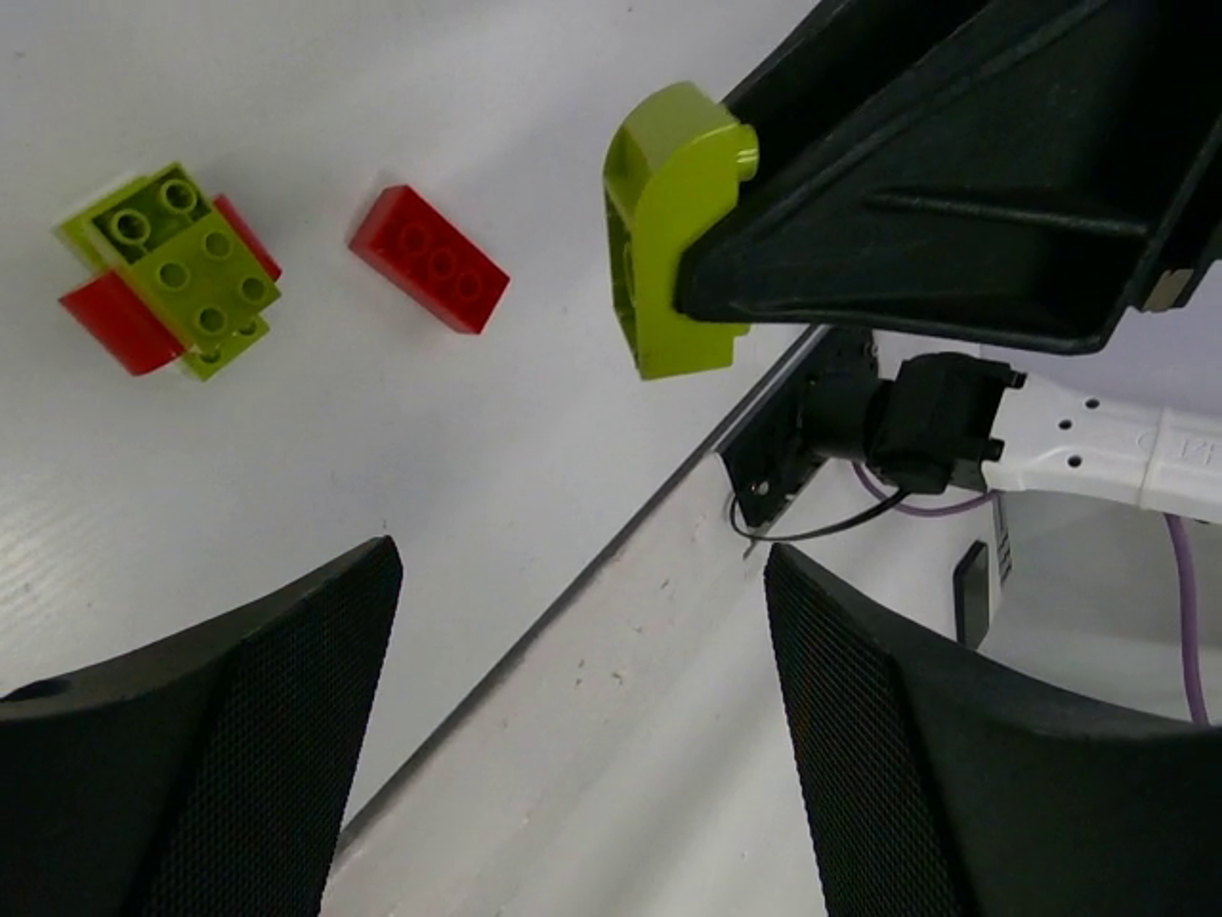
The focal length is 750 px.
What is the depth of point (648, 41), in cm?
40.4
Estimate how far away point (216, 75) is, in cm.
26.7
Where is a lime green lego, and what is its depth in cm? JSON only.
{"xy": [680, 157], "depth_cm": 12.3}
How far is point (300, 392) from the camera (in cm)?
30.8
